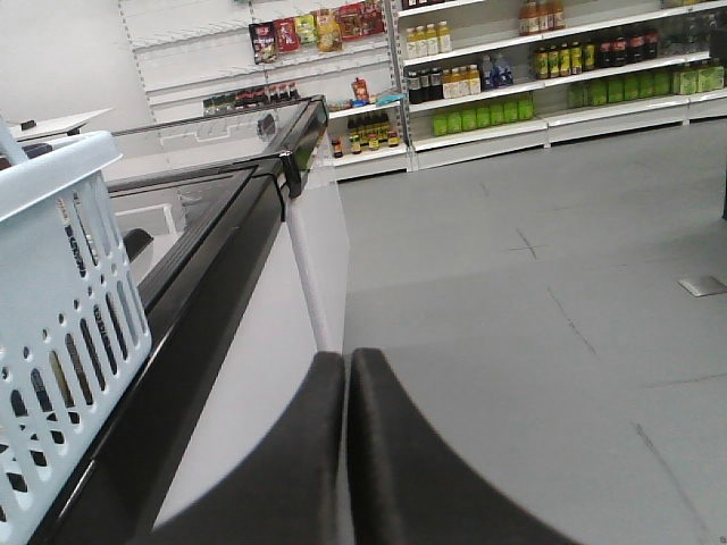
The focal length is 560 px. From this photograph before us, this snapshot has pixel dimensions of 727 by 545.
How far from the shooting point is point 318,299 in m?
1.112

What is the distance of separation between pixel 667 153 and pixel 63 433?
3.693 meters

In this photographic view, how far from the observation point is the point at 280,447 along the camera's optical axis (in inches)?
3.13

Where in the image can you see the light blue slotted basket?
(63, 330)

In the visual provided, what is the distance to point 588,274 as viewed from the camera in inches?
84.63

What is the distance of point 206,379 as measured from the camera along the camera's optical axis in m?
0.467

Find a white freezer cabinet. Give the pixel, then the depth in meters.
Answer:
(256,330), 0.682 meters

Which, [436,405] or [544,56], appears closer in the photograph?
[436,405]

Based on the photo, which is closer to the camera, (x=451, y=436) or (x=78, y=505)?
(x=78, y=505)

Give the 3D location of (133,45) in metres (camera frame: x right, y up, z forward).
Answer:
(-1.583, 1.477, 4.134)

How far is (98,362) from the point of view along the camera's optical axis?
30.9cm

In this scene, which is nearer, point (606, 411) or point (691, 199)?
point (606, 411)

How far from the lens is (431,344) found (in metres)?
1.890

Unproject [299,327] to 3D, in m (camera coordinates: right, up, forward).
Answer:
(-0.086, -0.134, 0.942)

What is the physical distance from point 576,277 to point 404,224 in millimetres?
1067

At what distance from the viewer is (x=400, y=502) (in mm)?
67

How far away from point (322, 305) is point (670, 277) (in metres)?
1.491

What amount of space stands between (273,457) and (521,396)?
1.614m

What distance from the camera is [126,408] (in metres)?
0.330
